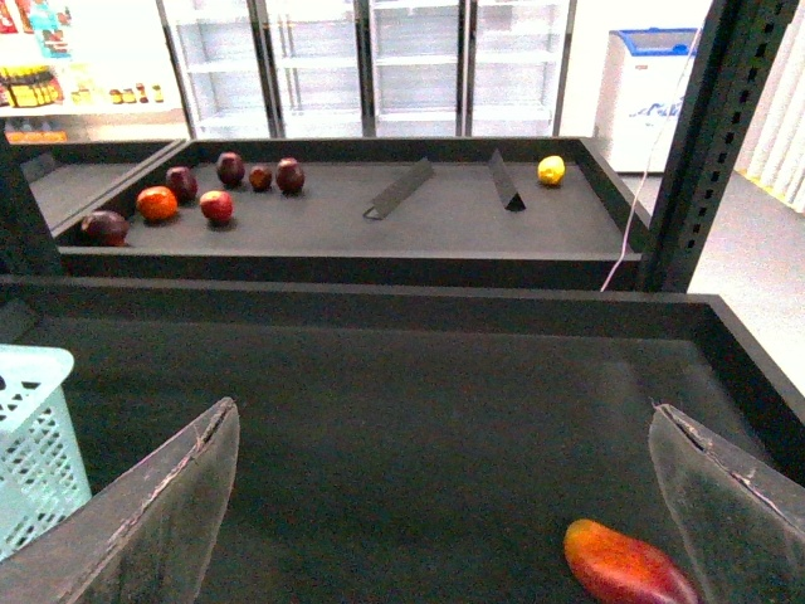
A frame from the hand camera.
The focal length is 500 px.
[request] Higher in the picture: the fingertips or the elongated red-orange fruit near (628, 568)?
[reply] the fingertips
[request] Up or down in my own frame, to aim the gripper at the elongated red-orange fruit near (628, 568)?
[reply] down
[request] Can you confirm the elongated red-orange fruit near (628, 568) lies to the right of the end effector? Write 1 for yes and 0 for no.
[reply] 1
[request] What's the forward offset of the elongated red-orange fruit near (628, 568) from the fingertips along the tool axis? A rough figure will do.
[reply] ~8in
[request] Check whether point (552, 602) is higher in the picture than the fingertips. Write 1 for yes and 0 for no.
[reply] 0
